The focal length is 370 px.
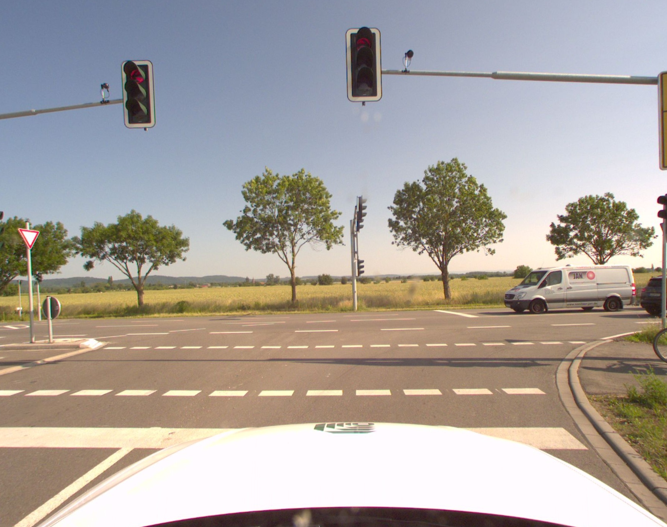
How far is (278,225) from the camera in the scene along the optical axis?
32.7 metres

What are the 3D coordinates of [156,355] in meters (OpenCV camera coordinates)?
(-4.10, 2.10, 8.49)

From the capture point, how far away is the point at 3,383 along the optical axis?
608cm

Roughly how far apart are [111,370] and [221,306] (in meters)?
27.3

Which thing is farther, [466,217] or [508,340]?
[466,217]

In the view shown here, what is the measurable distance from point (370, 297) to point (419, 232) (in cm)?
841

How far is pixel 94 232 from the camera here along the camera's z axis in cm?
3201

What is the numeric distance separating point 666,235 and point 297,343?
31.7 feet

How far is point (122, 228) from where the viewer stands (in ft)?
105

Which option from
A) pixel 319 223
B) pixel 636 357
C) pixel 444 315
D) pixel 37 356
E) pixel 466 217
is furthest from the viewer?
pixel 466 217

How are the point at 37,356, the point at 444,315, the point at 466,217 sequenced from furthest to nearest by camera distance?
the point at 466,217
the point at 444,315
the point at 37,356

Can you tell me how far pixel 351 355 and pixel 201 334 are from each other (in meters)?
6.52

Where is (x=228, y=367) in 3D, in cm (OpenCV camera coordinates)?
(-201, 196, 698)

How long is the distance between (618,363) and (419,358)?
11.5 feet

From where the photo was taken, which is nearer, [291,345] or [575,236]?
[291,345]

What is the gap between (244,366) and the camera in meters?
7.05

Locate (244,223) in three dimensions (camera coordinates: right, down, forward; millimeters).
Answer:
(-7752, -3425, 32492)

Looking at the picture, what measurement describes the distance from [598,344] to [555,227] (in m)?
30.5

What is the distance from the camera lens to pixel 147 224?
34.0m

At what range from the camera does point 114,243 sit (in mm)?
35249

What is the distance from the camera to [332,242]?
1371 inches

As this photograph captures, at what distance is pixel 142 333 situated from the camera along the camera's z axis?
13.5m

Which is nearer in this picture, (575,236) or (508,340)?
(508,340)
